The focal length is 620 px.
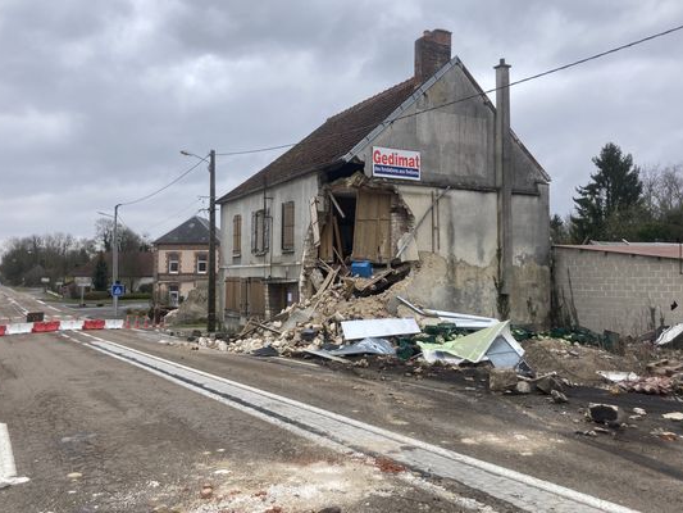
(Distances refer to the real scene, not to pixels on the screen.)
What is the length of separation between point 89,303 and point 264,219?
174 ft

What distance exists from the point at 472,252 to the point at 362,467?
1662cm

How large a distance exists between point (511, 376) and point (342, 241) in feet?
44.4

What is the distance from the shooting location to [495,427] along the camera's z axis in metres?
7.58

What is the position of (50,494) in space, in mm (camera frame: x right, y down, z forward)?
(-2353, 1923, 4985)

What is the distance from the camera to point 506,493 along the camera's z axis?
16.3ft

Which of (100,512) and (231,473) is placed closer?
(100,512)

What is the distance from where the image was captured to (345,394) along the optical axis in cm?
991

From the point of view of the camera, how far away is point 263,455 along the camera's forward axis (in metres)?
6.01

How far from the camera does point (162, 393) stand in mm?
9678

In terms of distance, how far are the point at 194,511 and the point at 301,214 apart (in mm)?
18342

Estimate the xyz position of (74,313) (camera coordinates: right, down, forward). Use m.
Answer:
(-23.88, 5.11, 55.26)

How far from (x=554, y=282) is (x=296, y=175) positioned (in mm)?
10210

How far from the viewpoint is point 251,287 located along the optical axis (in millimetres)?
26386

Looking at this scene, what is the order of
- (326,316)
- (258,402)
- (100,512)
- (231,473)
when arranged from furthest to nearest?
(326,316) → (258,402) → (231,473) → (100,512)

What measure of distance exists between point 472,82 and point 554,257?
23.0 feet

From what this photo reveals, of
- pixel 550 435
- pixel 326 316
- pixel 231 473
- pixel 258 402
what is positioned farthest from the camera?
pixel 326 316

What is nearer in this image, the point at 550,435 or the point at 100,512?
the point at 100,512

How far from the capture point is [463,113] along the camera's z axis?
21857 millimetres

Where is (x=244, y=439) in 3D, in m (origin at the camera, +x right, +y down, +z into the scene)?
(-1.05, 1.96, 6.67)

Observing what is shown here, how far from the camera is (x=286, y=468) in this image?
5.58 meters

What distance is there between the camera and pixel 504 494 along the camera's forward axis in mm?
4946

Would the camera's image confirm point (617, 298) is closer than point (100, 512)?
No
